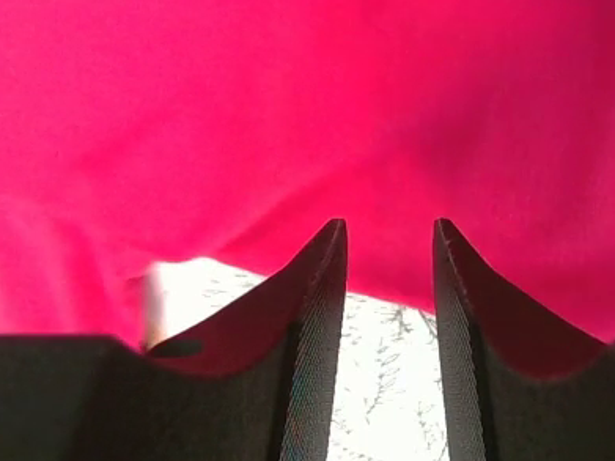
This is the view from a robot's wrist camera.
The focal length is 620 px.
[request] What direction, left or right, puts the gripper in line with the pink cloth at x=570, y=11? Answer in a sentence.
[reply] To bring the tool in line with the pink cloth at x=570, y=11, nudge it right.
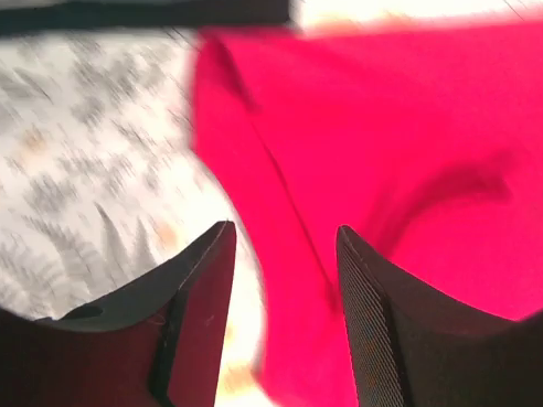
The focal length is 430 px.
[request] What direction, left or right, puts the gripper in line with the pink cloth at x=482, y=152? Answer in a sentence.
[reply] To bring the tool in line with the pink cloth at x=482, y=152, nudge it right.
